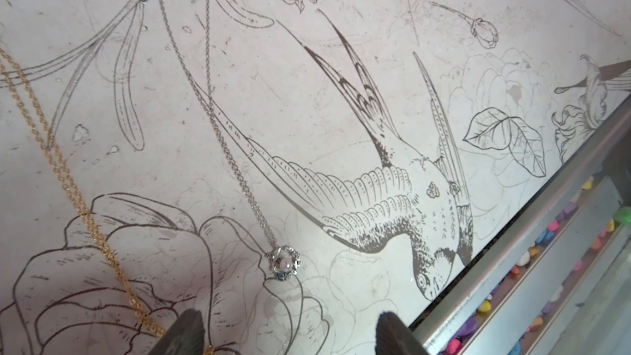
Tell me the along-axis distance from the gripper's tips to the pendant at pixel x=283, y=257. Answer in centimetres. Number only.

4.7

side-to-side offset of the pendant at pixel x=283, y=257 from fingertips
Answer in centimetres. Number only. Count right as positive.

-0.4

